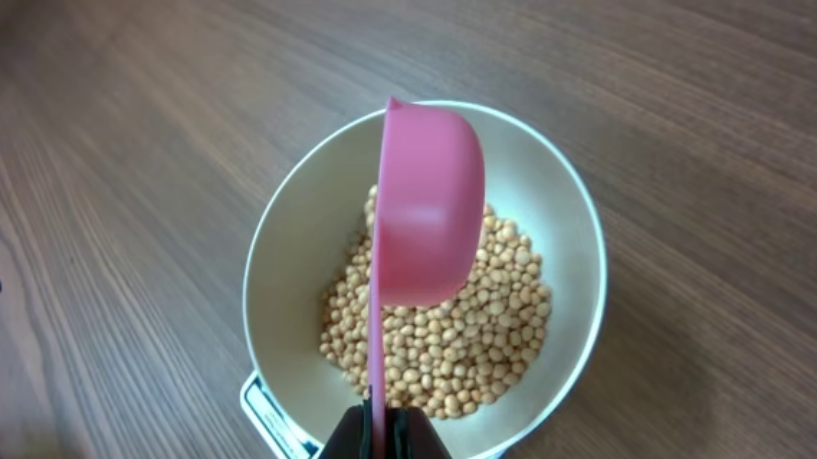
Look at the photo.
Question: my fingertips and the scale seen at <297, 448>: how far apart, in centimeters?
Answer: About 22.4 cm.

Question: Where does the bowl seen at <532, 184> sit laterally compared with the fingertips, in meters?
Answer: My estimate is 0.068 m right.

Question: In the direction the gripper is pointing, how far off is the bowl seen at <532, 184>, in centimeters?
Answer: Close to 14.2 cm.

